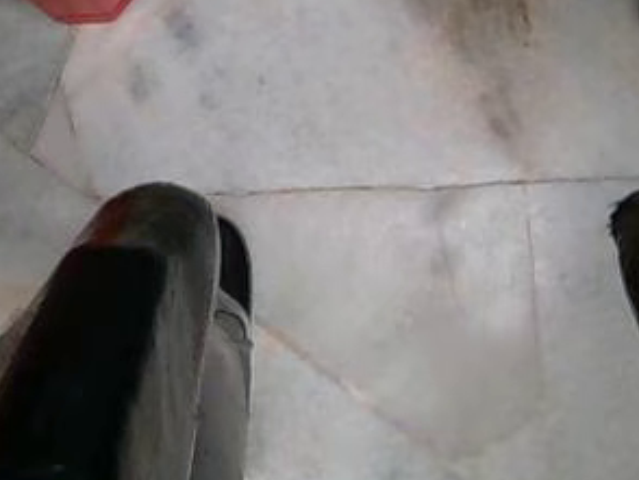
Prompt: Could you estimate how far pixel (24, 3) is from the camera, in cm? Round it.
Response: 60 cm

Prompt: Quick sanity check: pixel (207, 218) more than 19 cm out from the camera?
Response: no

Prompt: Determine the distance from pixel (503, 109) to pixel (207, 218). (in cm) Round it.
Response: 57 cm

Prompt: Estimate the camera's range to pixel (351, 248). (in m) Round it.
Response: 0.64 m

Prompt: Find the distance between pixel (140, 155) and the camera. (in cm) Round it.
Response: 62 cm

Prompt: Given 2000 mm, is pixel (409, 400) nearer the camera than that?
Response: yes

